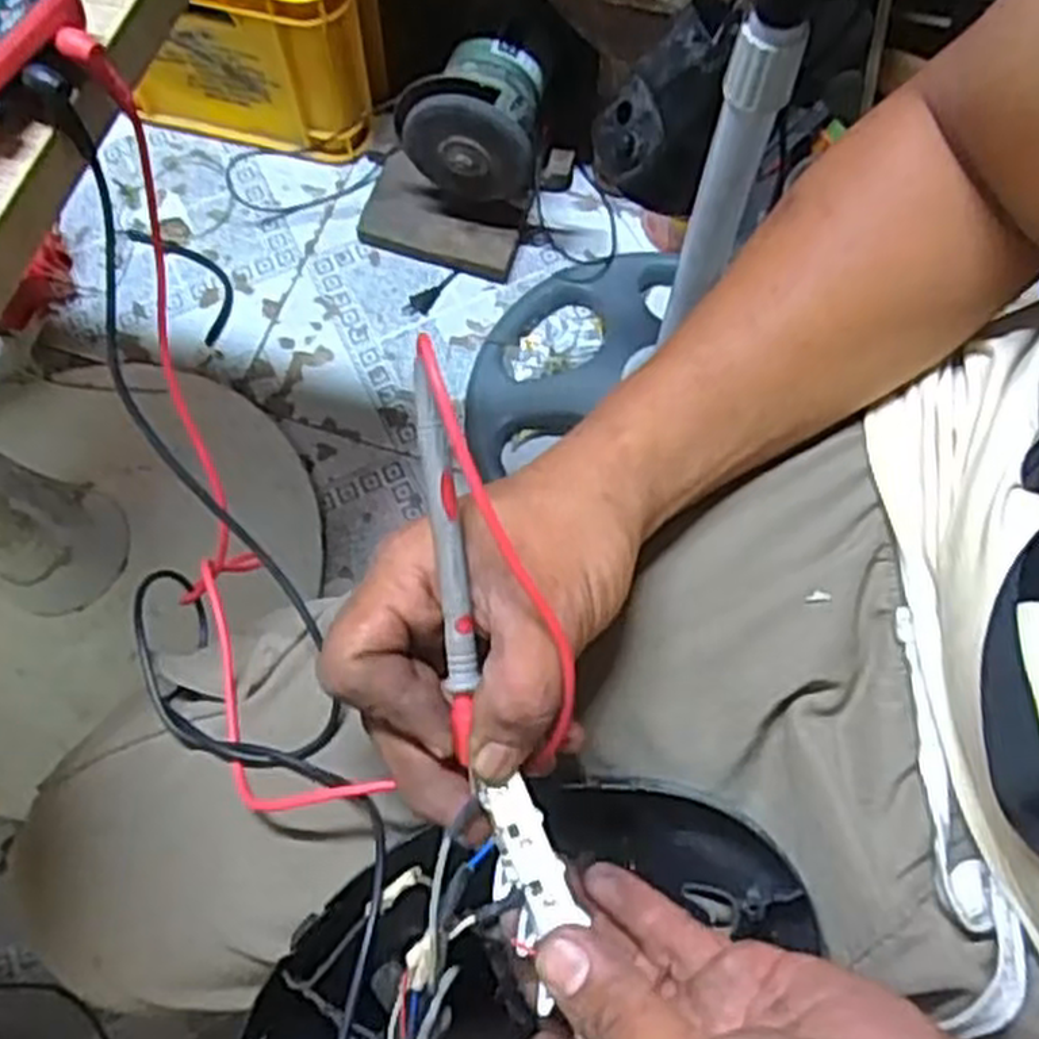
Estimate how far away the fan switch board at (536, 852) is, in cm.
32.1
